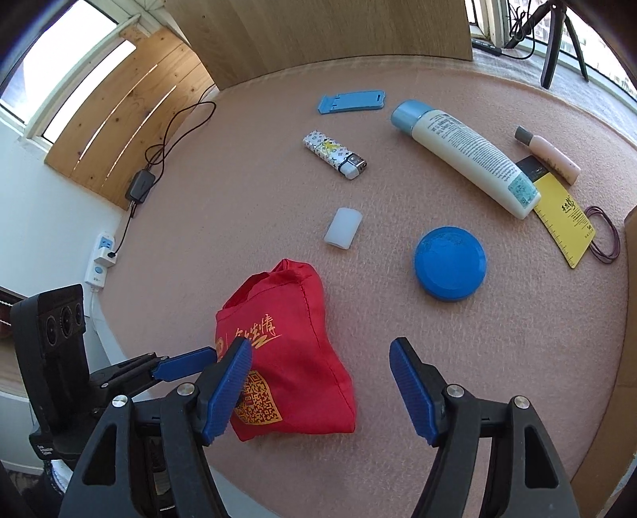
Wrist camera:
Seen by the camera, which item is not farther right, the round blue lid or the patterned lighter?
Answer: The patterned lighter.
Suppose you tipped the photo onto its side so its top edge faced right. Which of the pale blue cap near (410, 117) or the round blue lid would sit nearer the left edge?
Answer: The round blue lid.
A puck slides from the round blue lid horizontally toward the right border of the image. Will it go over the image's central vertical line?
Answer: No.
